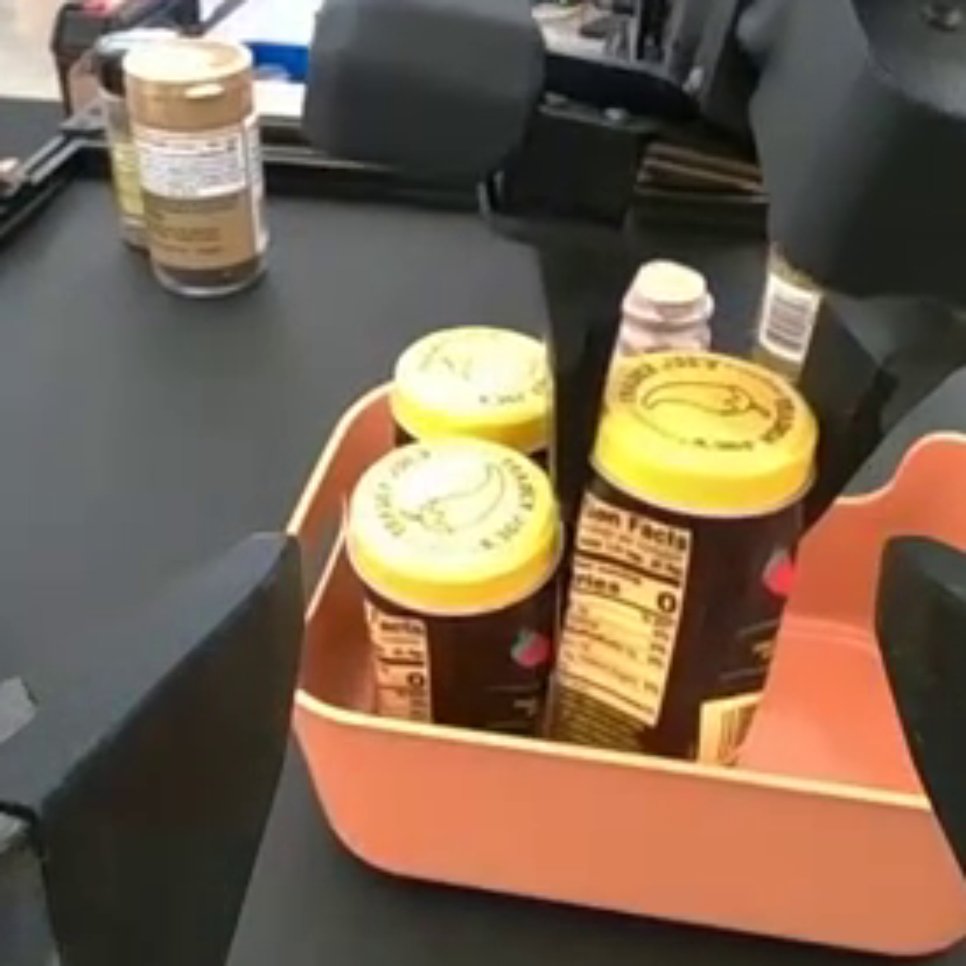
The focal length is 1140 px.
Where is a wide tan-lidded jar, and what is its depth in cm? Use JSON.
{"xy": [190, 103], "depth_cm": 50.9}
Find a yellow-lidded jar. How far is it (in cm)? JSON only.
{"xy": [449, 519], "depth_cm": 25.8}
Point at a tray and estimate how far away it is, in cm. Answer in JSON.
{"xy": [782, 848], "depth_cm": 25.1}
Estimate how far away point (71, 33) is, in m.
2.431
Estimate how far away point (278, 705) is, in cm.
9.8
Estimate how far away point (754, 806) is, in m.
0.244
